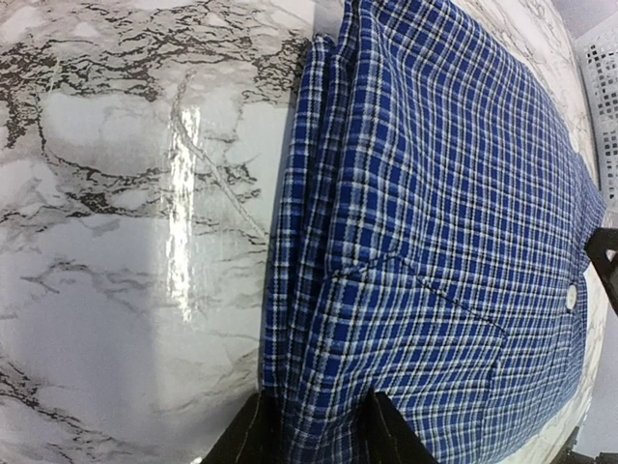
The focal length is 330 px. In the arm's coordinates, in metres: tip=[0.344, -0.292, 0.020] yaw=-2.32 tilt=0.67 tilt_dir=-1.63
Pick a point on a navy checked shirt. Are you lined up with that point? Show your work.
Navy checked shirt: pixel (440, 210)
Spot straight below the gripper: (318, 408)
Gap right in the picture ≈ 0.039 m
Gap up in the picture ≈ 0.061 m
Picture right, in the arm's axes = (cos(yaw), sin(yaw)) = (cos(-2.32), sin(-2.32)) = (-0.681, -0.732)
Picture up, in the arm's axes = (-sin(yaw), cos(yaw)) = (0.732, -0.681)
Move = gap right * picture right + gap up * picture up = 0.039 * (-0.681, -0.732) + 0.061 * (0.732, -0.681) = (0.018, -0.070) m
Target = tip + move = (0.344, -0.292) + (0.018, -0.070) = (0.362, -0.362) m
Length of the move = sqrt(0.018^2 + (-0.070)^2) = 0.072 m
Lined up (within 0.02 m)? 0.072 >= 0.02, so no
